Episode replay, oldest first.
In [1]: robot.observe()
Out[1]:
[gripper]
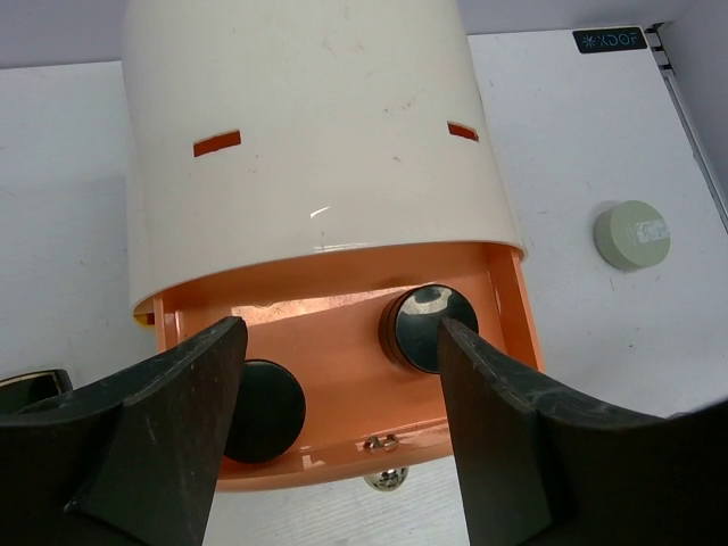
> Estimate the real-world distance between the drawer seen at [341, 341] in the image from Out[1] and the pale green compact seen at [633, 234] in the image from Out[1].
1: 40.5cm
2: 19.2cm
1: 40.5cm
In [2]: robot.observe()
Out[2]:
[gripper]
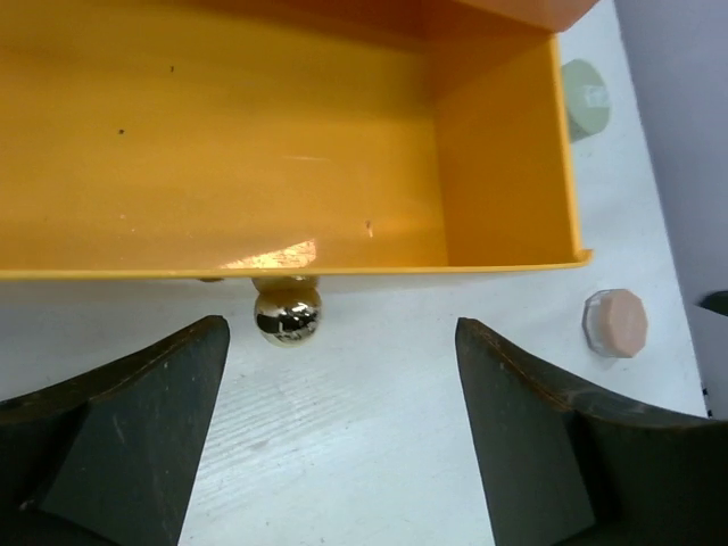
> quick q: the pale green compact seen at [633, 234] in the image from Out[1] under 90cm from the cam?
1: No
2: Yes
2: Yes
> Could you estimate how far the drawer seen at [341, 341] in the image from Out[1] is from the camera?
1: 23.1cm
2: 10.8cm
1: 23.1cm
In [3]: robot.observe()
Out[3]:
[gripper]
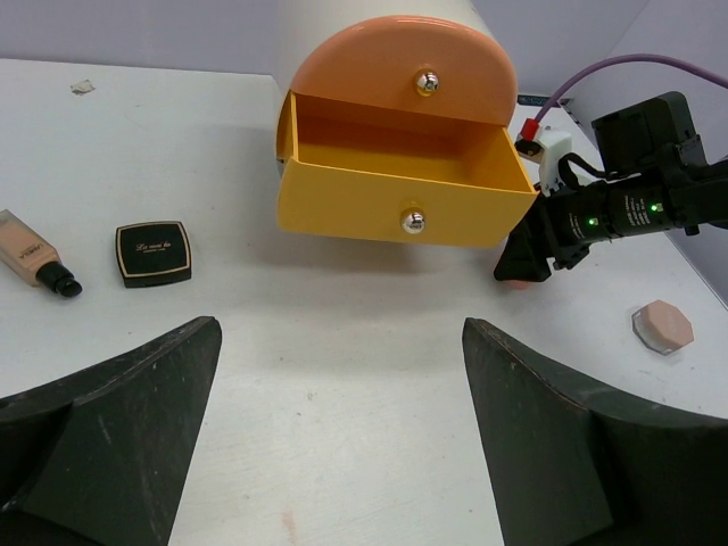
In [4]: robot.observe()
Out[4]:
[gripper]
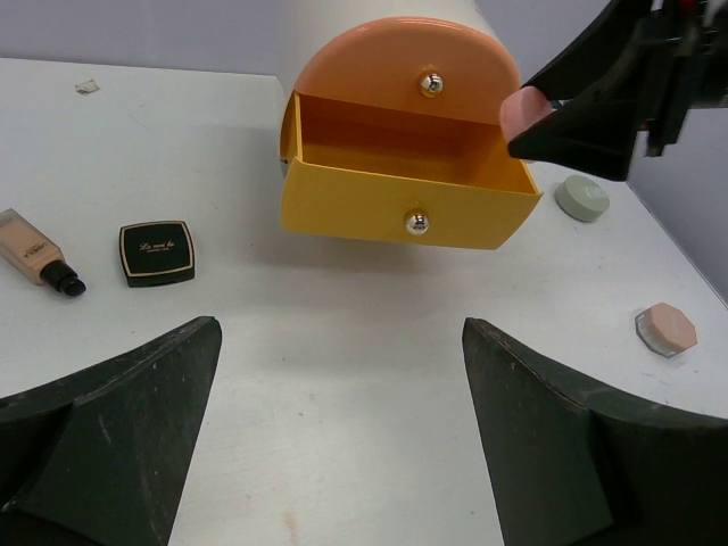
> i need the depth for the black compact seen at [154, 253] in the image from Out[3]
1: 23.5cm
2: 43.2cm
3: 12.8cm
2: 43.2cm
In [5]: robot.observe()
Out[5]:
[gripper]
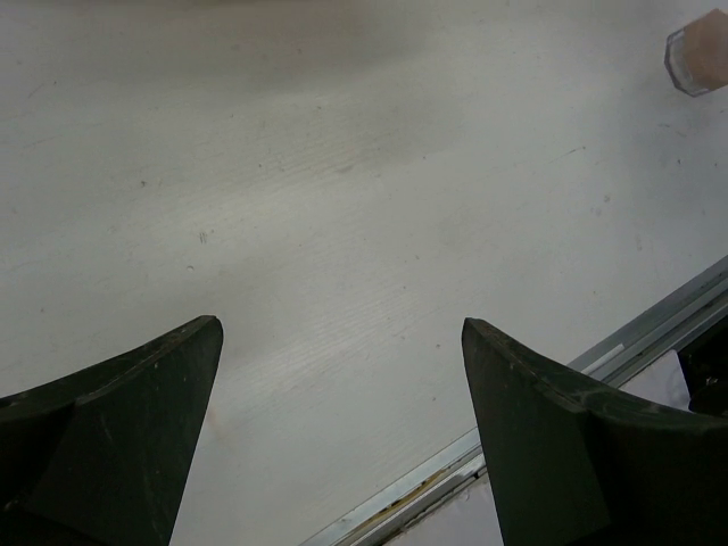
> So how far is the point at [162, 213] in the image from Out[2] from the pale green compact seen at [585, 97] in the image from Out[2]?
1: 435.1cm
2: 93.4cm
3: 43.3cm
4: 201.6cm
3: 43.3cm
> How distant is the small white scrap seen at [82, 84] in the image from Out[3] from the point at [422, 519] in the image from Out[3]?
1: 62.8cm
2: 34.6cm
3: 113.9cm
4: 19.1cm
1: 62.8cm
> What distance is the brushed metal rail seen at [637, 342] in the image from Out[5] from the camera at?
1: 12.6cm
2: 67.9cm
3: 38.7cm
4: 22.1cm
3: 38.7cm
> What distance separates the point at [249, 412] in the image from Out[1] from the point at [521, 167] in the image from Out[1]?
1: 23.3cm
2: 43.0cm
2: 43.0cm
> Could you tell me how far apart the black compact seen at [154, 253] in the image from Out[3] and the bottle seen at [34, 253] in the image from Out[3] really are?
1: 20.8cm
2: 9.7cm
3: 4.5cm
2: 9.7cm
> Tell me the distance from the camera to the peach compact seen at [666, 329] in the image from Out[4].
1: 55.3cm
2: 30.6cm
1: 55.3cm
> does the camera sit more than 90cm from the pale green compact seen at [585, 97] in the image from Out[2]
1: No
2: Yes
1: No
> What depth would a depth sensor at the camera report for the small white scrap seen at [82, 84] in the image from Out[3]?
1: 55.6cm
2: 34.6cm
1: 55.6cm
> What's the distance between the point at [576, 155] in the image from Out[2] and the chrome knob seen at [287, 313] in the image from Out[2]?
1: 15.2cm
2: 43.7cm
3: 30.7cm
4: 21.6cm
2: 43.7cm
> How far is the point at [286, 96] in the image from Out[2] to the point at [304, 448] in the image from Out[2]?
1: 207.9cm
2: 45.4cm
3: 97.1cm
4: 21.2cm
4: 21.2cm
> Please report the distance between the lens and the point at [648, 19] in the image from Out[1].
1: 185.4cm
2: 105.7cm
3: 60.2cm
3: 60.2cm
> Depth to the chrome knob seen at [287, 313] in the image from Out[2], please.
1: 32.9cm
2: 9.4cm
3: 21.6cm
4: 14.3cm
4: 14.3cm
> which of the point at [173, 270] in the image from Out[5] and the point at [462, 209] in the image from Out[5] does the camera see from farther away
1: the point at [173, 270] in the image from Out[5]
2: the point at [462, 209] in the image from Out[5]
2: the point at [462, 209] in the image from Out[5]
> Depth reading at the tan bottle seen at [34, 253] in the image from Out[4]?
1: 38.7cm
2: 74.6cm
1: 38.7cm
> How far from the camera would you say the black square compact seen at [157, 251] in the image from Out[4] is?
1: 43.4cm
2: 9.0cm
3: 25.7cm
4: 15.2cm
1: 43.4cm
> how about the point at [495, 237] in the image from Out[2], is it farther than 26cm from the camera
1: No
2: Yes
1: No
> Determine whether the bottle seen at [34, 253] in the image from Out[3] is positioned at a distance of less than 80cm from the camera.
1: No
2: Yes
2: Yes
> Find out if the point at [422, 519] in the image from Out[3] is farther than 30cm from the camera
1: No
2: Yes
2: Yes
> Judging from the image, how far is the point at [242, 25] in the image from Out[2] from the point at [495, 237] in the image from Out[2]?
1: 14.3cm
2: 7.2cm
1: 14.3cm
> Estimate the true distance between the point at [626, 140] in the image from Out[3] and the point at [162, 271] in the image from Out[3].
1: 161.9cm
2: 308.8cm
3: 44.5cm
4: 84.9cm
3: 44.5cm
